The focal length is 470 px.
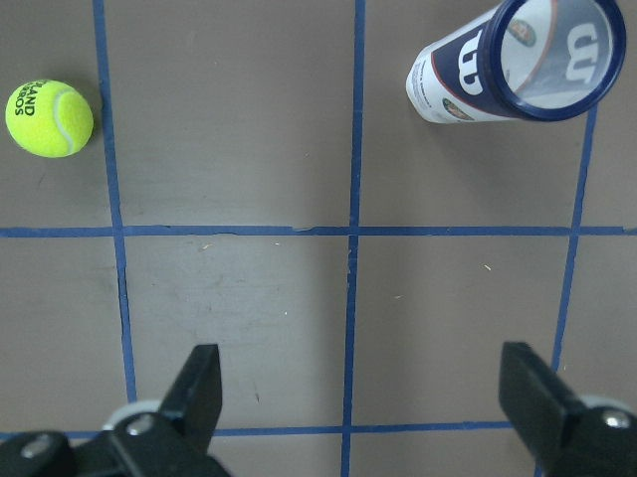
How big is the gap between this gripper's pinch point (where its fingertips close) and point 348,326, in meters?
0.356

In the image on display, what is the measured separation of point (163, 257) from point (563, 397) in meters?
0.432

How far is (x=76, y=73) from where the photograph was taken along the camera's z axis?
1.412 feet

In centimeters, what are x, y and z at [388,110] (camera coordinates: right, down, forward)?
(6.1, -12.4, 45.8)

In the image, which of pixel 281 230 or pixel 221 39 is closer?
pixel 221 39

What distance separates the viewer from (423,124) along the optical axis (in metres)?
0.463

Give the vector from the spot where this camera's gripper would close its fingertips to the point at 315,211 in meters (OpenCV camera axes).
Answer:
(-0.024, -0.065, 0.318)

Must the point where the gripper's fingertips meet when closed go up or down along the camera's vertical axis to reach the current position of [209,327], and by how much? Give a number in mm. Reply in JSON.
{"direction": "down", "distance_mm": 59}

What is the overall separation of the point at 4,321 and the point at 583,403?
54.7 cm

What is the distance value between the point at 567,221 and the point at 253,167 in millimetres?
337

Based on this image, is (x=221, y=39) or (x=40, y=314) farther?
(x=40, y=314)

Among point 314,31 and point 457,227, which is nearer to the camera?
point 314,31

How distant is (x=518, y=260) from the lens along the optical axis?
504 mm

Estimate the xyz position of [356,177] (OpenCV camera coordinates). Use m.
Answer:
(0.030, -0.060, 0.471)

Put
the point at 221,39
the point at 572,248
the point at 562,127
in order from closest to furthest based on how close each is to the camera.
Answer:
the point at 221,39
the point at 562,127
the point at 572,248

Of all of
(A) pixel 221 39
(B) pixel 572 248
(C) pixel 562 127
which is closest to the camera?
(A) pixel 221 39

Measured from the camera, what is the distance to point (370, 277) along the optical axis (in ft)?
1.633

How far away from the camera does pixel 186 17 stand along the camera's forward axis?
42.6 centimetres

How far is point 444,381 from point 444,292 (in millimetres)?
108

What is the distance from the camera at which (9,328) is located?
485 mm

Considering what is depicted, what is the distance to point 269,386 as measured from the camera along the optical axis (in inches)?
20.50

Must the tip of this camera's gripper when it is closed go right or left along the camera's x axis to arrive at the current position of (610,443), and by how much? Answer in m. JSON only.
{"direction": "right", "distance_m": 0.044}

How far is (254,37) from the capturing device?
0.434m

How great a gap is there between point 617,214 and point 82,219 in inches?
21.96

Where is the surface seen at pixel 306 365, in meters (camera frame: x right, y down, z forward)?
(-0.023, 0.143, 0.517)

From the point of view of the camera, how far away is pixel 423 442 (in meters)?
0.552

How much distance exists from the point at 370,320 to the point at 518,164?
0.225m
